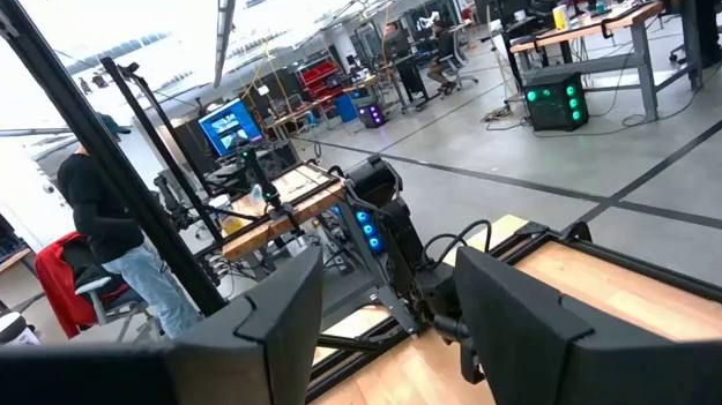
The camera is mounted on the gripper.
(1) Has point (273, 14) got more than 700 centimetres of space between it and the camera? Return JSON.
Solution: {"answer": false}
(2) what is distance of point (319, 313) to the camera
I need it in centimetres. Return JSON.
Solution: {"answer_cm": 9.8}
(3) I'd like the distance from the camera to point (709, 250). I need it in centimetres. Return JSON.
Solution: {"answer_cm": 174.8}
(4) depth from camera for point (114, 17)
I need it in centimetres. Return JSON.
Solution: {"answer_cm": 439.9}
